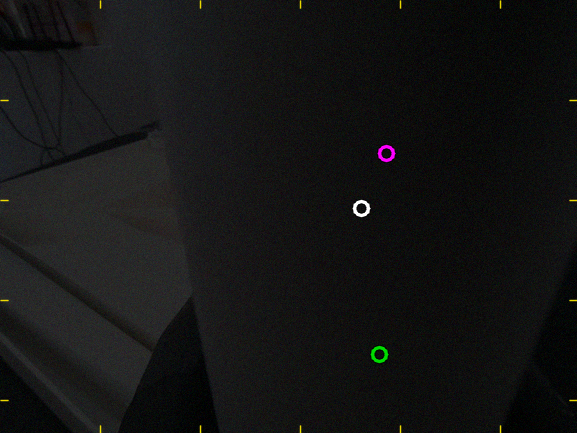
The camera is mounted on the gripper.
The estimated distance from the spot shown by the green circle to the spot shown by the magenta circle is 3 cm.
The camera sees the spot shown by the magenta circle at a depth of 4 cm.
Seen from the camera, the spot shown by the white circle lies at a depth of 5 cm.
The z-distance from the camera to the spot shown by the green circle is 6 cm.
